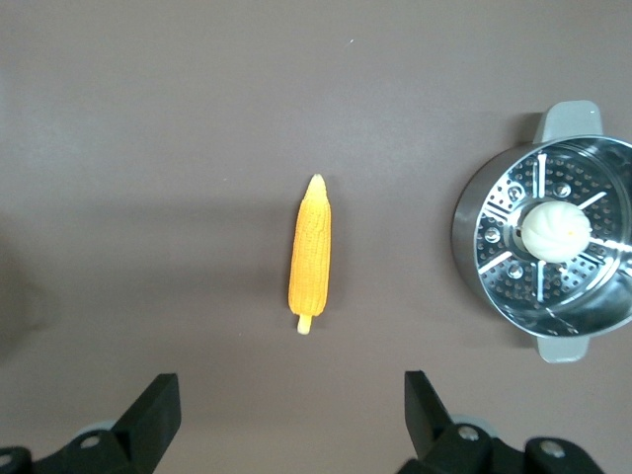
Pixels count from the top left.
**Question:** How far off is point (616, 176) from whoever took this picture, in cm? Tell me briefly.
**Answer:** Depth: 48.6 cm.

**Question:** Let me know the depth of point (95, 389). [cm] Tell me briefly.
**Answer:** It's about 54.5 cm away.

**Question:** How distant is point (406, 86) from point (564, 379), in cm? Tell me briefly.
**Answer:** About 46.6 cm.

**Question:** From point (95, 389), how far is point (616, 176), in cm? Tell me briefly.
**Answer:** About 76.7 cm.

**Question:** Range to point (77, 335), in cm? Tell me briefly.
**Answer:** The depth is 53.2 cm.

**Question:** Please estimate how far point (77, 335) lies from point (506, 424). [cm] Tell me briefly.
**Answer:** ~62.8 cm

